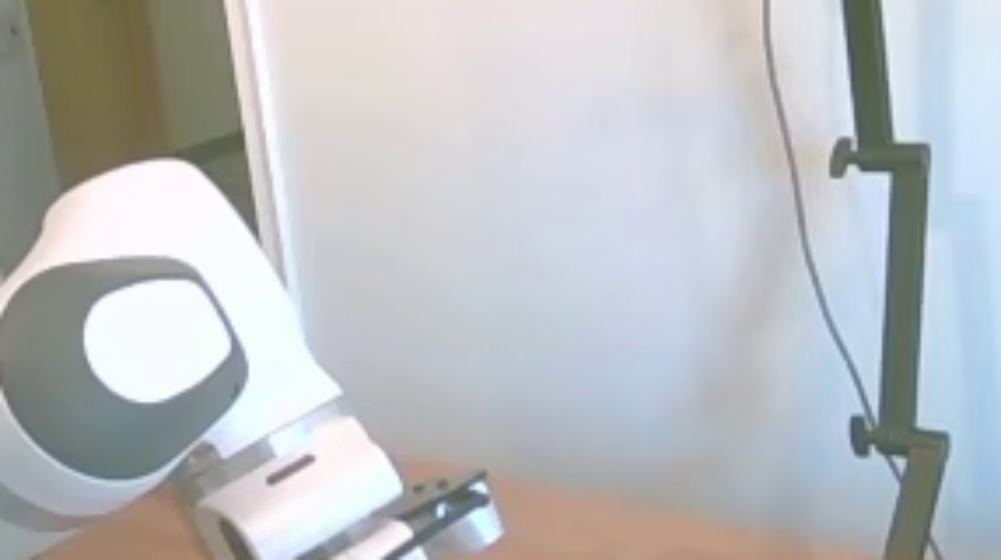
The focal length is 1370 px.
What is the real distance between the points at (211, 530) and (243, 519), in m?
0.037
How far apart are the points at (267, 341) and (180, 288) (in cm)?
5.9
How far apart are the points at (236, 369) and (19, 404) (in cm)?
8.9
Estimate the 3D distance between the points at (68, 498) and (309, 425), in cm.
11.1
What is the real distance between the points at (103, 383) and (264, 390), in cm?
9.4
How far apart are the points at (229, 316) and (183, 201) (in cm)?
6.2
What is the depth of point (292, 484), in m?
0.531
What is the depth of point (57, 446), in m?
0.477
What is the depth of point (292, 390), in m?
0.567
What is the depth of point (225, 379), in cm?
52.2
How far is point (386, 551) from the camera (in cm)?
50.6
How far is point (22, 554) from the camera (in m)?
0.533
